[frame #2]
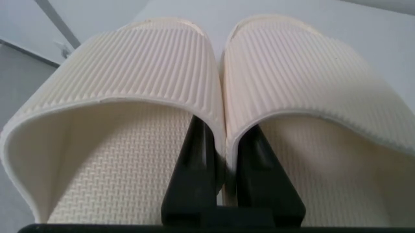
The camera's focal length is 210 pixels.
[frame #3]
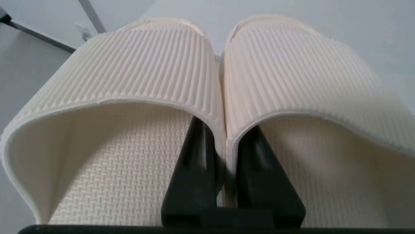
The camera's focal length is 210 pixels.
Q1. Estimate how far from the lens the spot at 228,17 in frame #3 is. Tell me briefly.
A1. Somewhere near 389 mm.

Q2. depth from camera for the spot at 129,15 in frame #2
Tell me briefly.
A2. Estimated at 435 mm.

